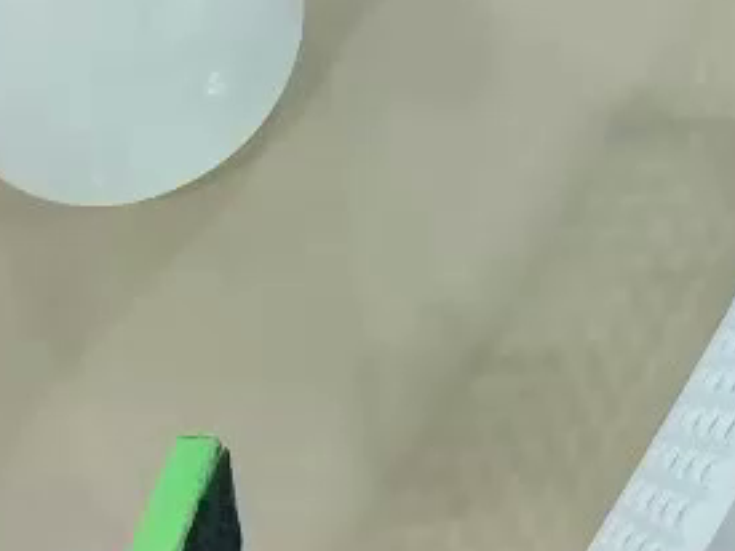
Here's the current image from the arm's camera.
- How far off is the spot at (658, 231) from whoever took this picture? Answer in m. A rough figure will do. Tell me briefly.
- The spot at (658, 231) sits about 0.27m away.
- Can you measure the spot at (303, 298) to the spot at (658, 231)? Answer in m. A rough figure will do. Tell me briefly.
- They're about 0.10m apart.
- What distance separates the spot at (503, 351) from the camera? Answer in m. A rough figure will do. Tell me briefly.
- Its depth is about 0.27m.
